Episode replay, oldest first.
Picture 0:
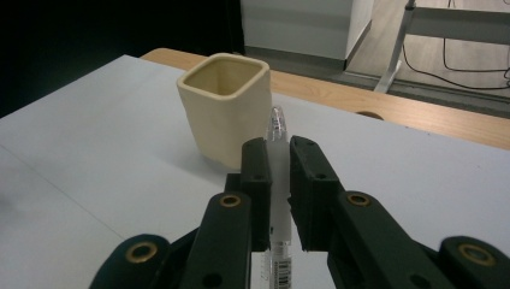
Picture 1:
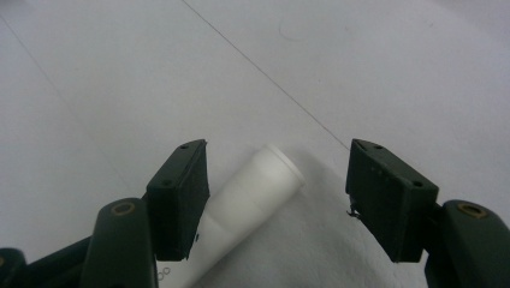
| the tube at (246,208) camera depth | 4.0 in. |
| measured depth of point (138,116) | 5.6 in. |
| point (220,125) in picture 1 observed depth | 5.4 in. |
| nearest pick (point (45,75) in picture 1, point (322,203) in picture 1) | Point (322,203) in picture 1. |
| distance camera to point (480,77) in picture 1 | 5.3 in. |
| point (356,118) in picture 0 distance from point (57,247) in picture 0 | 15.3 in. |
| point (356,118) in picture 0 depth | 14.5 in. |
